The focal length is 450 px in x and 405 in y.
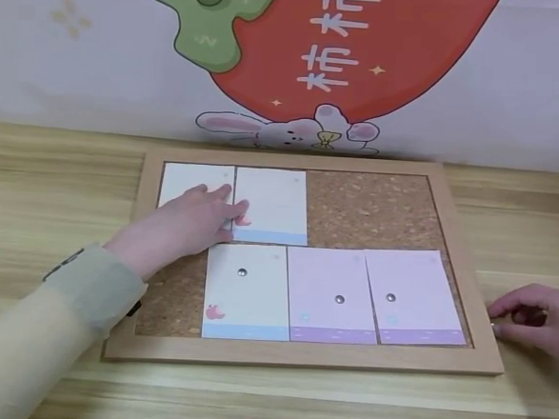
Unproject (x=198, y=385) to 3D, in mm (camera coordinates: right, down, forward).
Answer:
(-79, 189, 429)

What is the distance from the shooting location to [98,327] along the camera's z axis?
1.118ft

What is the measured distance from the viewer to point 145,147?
1.923 ft

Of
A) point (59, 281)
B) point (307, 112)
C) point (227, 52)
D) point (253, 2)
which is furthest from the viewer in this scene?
point (307, 112)

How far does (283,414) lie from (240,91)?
38.3 centimetres

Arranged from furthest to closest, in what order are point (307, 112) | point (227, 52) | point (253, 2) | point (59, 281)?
point (307, 112)
point (227, 52)
point (253, 2)
point (59, 281)

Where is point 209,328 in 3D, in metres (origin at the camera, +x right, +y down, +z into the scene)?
(-0.072, 0.136, 0.454)

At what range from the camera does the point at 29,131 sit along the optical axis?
1.947 feet

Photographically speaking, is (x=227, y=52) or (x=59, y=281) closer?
(x=59, y=281)

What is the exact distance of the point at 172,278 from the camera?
482 mm

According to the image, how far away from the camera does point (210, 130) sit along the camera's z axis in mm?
574

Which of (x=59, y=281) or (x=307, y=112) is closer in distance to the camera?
(x=59, y=281)

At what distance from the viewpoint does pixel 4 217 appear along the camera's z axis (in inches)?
20.09

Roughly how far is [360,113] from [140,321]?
14.30 inches

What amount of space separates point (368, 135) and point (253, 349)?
0.321 meters

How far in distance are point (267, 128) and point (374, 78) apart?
0.476ft

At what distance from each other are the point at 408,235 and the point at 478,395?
0.198 metres

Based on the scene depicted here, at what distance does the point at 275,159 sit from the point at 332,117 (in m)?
0.103

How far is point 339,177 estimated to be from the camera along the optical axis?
596mm

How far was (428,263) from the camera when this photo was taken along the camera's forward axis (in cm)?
53.3

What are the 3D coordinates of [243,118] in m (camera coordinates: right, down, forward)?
(-0.045, -0.126, 0.554)

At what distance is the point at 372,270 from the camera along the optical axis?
1.708ft
